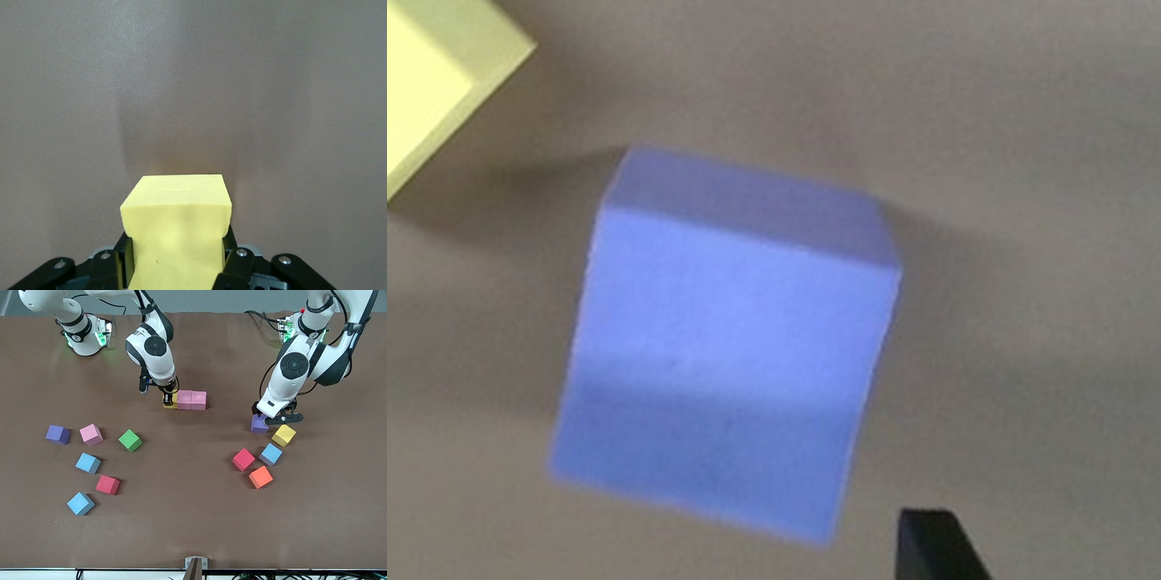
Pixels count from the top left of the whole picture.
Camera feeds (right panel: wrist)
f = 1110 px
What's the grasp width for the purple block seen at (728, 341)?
About 6 cm
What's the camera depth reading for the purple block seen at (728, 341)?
About 22 cm
